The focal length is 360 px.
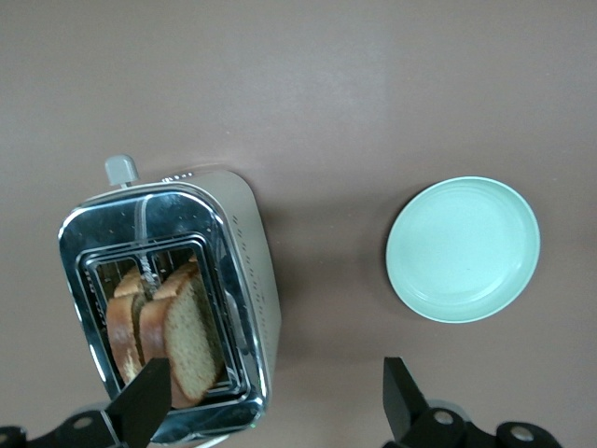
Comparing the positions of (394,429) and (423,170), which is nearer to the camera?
(394,429)

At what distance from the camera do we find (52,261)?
499mm

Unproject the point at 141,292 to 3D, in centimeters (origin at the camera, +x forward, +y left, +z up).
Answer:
(30.0, 13.4, -5.4)

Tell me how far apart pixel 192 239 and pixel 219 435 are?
0.197 meters

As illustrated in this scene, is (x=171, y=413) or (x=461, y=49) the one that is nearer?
(x=171, y=413)

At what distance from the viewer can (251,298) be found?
0.325m

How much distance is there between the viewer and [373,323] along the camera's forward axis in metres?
0.518

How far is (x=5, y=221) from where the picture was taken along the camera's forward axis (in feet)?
1.594

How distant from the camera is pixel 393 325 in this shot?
518 millimetres

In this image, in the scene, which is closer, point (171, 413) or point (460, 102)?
point (171, 413)

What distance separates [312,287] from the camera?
0.506 meters

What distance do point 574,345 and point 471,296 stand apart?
0.179m

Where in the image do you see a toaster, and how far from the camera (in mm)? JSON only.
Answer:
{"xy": [238, 279], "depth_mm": 312}

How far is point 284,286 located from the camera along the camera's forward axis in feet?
1.657

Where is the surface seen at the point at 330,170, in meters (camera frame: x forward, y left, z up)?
(0.468, -0.038, 0.074)

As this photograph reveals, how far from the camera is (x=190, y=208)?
293mm

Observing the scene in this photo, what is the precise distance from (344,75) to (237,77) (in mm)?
132

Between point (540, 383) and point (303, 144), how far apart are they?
0.498m
